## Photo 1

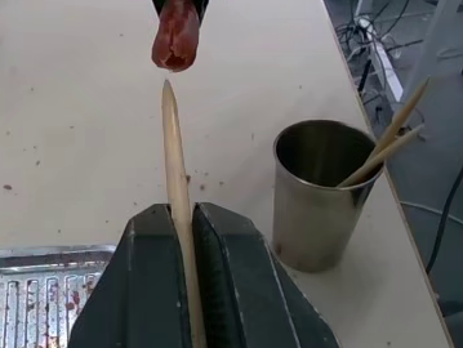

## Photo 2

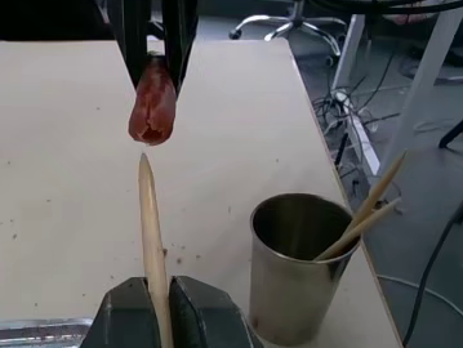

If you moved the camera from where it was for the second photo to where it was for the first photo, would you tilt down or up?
down
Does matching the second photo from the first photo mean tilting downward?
no
